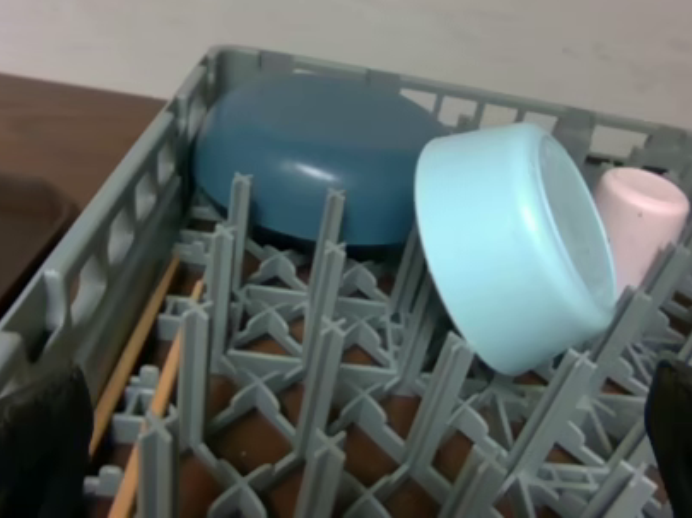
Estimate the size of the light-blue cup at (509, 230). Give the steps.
Physical size ≈ 10.0 cm
Edge pixels: (477, 132), (552, 356)
Apparent size = √((552 − 477)² + (356 − 132)²) = 236 px
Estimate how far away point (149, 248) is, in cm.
30.9
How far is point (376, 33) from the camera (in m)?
0.565
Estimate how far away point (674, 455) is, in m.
0.082
